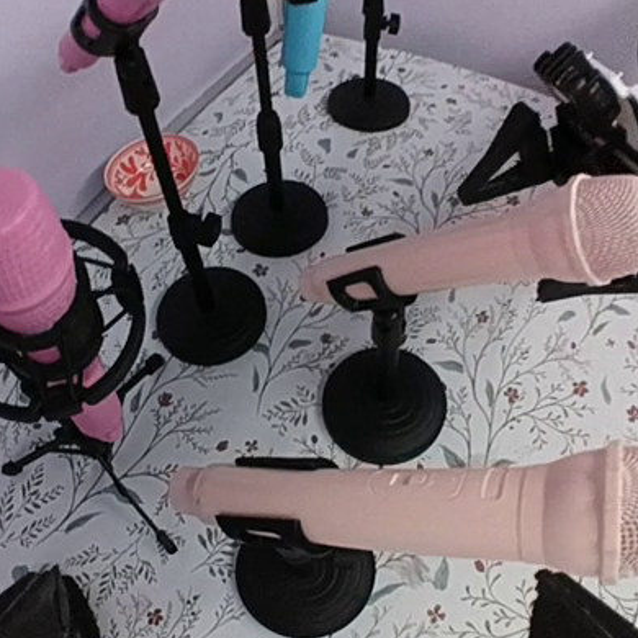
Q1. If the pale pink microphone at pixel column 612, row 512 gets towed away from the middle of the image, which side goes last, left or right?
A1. Left

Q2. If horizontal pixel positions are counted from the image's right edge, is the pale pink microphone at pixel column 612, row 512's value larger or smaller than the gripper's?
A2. Smaller

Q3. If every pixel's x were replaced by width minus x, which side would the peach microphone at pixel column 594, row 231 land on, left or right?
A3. Left

